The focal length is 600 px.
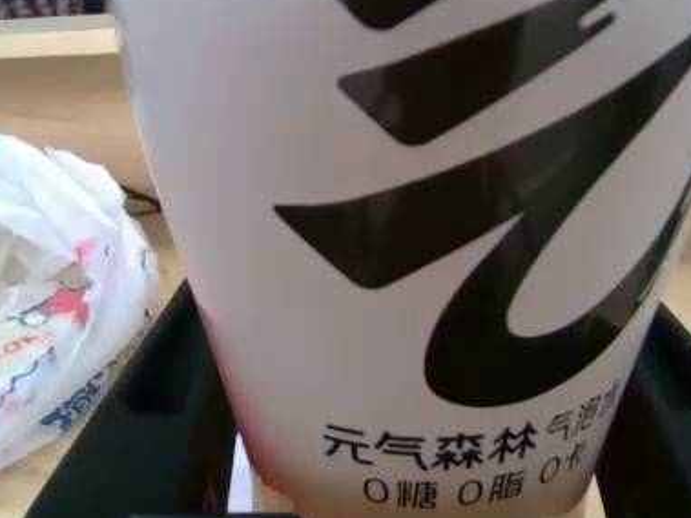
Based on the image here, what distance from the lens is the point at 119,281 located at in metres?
0.378

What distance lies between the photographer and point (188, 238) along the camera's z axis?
0.066 m

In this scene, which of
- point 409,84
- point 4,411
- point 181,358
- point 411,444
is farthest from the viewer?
point 4,411

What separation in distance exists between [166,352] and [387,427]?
40 millimetres

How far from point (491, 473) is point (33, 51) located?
0.537 meters

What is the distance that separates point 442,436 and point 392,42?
0.144ft

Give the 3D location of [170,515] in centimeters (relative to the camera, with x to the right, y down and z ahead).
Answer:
(-1.9, 2.8, 6.6)

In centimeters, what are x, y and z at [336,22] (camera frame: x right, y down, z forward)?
(-0.1, -1.8, 4.7)

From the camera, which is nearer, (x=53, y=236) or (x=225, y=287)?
(x=225, y=287)

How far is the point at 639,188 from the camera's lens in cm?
5.6

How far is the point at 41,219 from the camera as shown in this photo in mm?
460

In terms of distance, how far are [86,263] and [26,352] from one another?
7.8 cm

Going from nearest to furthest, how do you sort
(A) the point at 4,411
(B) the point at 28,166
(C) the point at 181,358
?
1. (C) the point at 181,358
2. (A) the point at 4,411
3. (B) the point at 28,166

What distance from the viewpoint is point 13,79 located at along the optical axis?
61.0 centimetres

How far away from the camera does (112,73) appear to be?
58.7 cm

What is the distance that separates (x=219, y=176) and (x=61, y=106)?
0.647 m

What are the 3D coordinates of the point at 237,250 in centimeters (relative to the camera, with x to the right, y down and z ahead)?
(-1.1, -0.1, 6.1)

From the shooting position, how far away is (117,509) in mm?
66

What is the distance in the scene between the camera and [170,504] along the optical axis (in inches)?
2.66

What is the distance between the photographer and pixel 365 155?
5.2 centimetres

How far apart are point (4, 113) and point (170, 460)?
681 mm

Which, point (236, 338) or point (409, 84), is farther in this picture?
point (236, 338)

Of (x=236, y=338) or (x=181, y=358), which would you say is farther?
(x=181, y=358)
